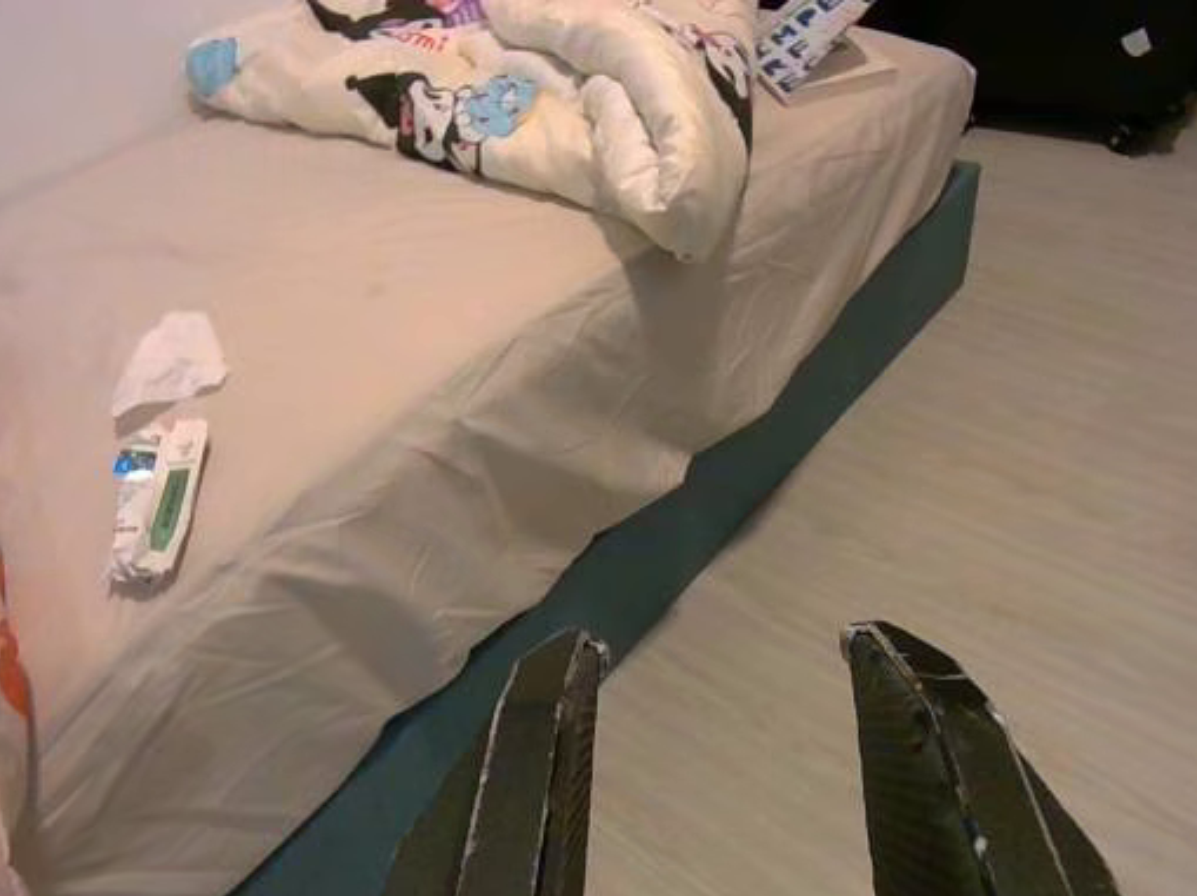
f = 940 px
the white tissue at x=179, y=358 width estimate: 0.07 meters
